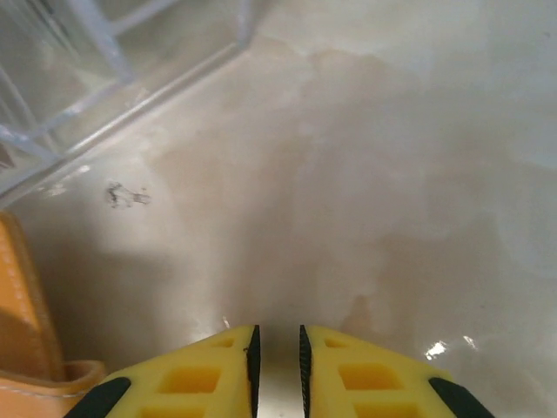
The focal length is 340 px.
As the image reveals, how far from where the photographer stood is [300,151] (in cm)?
8.9

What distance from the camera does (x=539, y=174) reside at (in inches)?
3.23

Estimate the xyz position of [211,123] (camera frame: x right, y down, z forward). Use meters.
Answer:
(-0.018, -0.024, 0.092)

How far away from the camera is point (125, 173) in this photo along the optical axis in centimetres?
9.7

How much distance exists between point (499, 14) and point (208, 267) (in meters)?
0.096

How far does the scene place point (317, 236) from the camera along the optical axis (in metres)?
0.091

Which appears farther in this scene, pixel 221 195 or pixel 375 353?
pixel 221 195

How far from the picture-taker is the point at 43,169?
3.93 inches

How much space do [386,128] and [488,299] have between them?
0.167ft

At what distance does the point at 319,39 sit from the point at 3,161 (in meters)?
0.098

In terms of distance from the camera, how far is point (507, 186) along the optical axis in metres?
0.083

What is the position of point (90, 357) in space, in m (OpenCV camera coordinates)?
(-0.058, 0.045, 0.105)

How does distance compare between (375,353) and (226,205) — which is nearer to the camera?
(375,353)

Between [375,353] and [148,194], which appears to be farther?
[148,194]

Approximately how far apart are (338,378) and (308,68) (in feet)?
0.235

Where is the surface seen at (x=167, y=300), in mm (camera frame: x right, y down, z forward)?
(-32, 26, 99)

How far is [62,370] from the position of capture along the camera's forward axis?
8.7 centimetres

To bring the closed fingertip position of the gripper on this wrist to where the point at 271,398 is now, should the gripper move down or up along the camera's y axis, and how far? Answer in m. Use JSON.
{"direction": "down", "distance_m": 0.018}

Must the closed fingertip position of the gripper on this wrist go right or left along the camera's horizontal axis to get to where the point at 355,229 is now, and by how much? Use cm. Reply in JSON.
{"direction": "right", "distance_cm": 1.9}

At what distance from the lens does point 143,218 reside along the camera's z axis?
0.098 m

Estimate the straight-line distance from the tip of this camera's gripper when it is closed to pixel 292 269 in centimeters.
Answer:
2.0

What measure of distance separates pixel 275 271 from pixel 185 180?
0.115 ft

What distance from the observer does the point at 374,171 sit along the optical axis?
87 millimetres

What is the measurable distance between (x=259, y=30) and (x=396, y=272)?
2.82 inches

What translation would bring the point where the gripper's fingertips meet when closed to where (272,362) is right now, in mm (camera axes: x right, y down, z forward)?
(-2, 7, 4)
